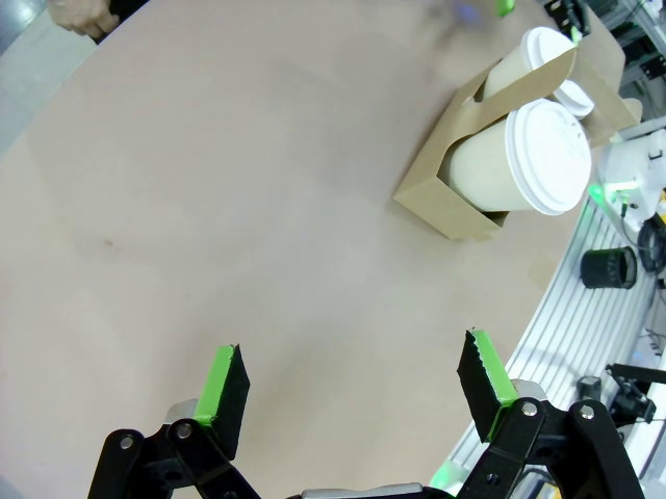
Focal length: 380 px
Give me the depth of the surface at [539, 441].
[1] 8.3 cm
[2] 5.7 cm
1
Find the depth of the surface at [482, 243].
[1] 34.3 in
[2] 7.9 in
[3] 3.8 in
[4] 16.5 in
4
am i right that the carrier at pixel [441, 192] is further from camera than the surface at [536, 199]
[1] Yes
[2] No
1
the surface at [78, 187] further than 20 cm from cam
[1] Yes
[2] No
1
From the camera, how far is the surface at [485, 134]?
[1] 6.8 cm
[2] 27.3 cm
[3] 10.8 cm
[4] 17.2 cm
2
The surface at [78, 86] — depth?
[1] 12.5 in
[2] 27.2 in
1
